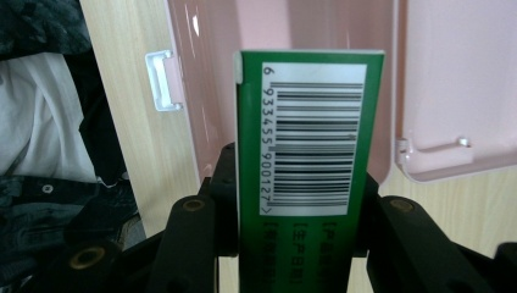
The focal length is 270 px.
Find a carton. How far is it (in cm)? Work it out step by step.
Pixel: (307, 151)
Edge pixels: (238, 171), (365, 171)
Size in pixels = 365 - 238 = 127 px
Physical size ≈ 3.2 cm
Depth = focal length * physical size / size in pixels = 270 * 3.2 / 127 = 6.8 cm
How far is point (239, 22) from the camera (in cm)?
29.3
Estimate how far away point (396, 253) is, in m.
0.061
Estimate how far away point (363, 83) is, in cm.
6.0
